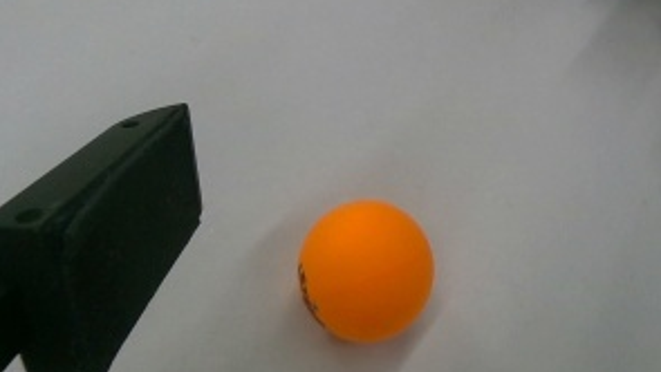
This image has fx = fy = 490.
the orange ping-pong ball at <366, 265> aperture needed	38 millimetres
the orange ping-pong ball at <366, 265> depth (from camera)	131 millimetres
